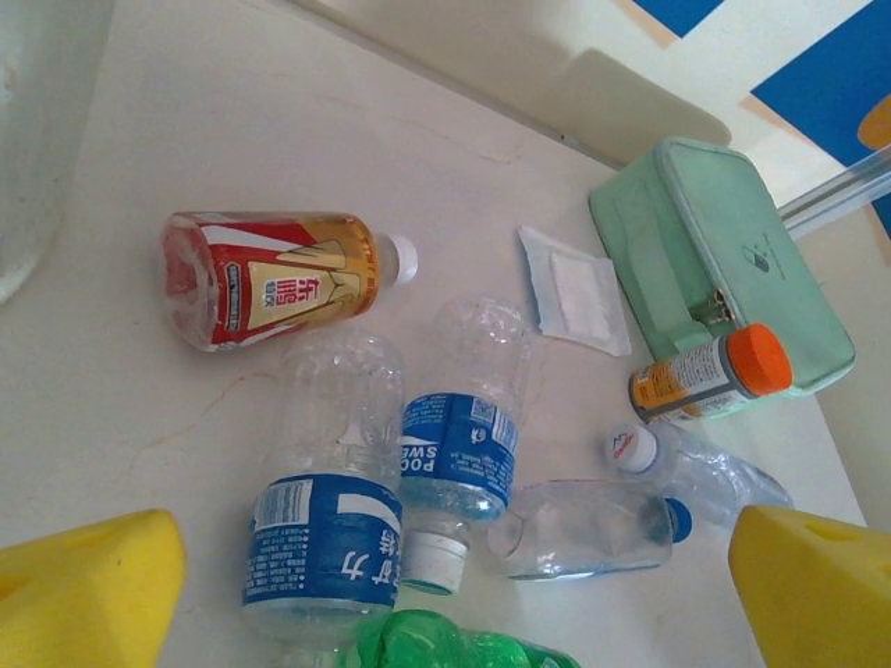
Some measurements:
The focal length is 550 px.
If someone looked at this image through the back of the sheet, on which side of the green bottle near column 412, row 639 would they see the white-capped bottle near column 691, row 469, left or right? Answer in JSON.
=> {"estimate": "left"}
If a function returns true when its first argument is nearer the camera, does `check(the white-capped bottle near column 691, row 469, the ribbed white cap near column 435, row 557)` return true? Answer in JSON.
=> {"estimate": "no"}
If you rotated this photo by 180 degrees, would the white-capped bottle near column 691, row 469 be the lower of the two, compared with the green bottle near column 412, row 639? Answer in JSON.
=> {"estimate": "yes"}
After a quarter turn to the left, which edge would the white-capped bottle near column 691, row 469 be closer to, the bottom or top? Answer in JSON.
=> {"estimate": "top"}
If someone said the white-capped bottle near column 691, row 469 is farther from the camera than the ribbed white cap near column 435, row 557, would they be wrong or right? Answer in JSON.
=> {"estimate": "right"}
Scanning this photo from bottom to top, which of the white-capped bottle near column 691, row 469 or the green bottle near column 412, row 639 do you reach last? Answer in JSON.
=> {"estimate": "the white-capped bottle"}
